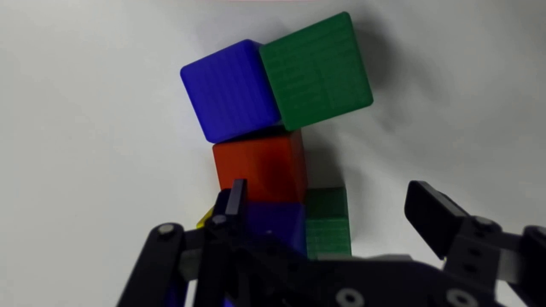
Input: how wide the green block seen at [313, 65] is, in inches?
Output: Looks like 1.9 inches.
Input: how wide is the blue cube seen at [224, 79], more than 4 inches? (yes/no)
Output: no
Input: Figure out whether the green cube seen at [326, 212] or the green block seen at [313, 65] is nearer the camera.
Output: That would be the green block.
